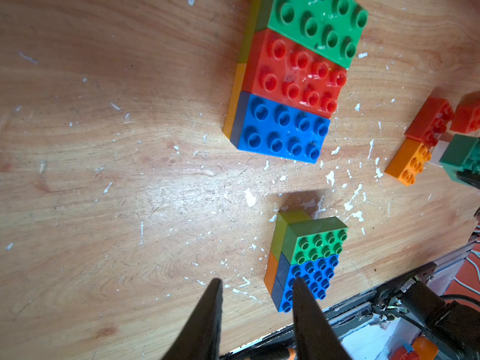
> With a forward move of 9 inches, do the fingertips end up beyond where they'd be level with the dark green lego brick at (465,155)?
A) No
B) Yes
B)
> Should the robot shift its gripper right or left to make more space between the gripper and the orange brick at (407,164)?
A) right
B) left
B)
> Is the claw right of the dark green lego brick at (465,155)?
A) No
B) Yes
A)
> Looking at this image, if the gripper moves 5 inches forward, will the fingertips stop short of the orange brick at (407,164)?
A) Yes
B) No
A)
